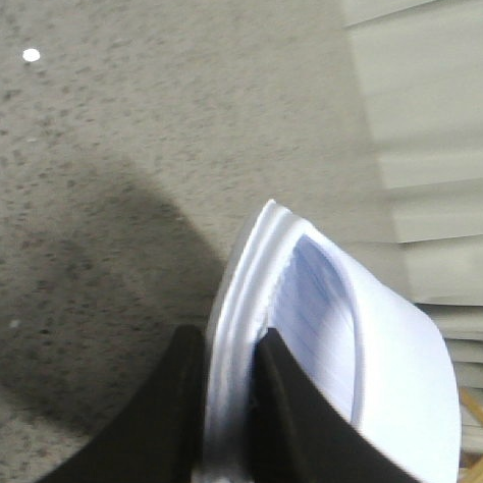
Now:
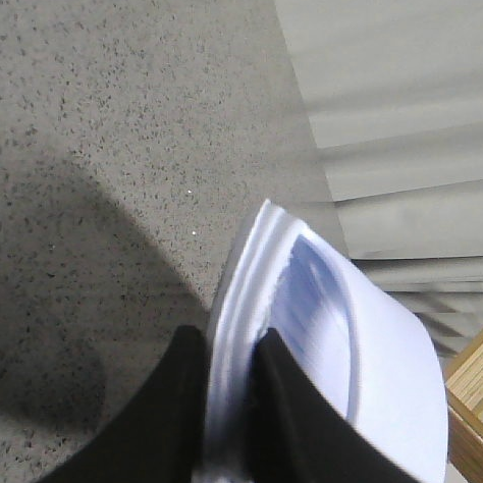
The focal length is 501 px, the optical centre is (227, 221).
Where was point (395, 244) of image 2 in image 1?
[464, 289]
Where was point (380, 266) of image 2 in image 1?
[446, 312]
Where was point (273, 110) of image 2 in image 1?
[346, 152]
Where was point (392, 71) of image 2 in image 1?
[470, 115]
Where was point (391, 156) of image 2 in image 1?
[464, 199]
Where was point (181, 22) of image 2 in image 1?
[268, 71]
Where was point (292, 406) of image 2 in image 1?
on the gripper
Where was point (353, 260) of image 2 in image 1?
[416, 303]
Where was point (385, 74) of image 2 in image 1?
[462, 118]
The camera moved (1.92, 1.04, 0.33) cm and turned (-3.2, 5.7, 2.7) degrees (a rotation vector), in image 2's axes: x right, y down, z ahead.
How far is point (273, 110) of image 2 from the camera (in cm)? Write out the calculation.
In image 1: (346, 152)
Lens distortion: small
Corrected for the turn = (346, 152) rotated by (3.2, -5.7, -2.7) degrees = (291, 120)
Parallax in x = 291 - 273 = 18 px
Pixels from centre = 291 - 227 = 64 px
Depth = (focal length * move right - pixels from centre * move ahead) / parallax = (501 * 1.92 - 64 * 0.33) / 18 = (961.92 - 21.12) / 18 = 940.8 / 18 = 52.3 cm
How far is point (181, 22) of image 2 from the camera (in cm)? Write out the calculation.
In image 1: (268, 71)
Lens distortion: small
Corrected for the turn = (268, 71) rotated by (3.2, -5.7, -2.7) degrees = (210, 40)
Parallax in x = 210 - 181 = 29 px
Pixels from centre = 210 - 227 = -17 px
Depth = (focal length * move right - pixels from centre * move ahead) / parallax = (501 * 1.92 - (-17) * 0.33) / 29 = (961.92 - (-5.61)) / 29 = 967.53 / 29 = 33.4 cm
